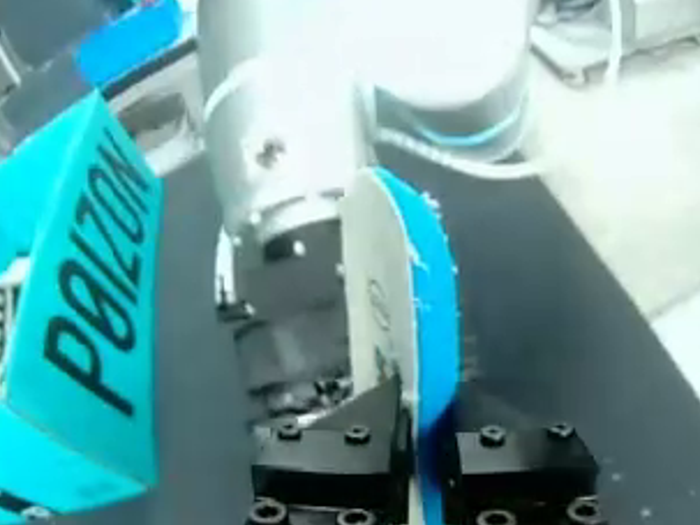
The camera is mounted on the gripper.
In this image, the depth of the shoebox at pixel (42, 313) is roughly three hundred eight millimetres.
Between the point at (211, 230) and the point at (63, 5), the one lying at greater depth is the point at (63, 5).
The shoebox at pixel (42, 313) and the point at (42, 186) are three hundred thirty-two millimetres apart.
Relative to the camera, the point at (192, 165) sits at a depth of six hundred thirteen millimetres.
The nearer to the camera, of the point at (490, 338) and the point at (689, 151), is the point at (490, 338).
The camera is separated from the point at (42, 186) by five hundred fifty-two millimetres.
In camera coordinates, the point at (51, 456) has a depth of two hundred eighty-one millimetres.
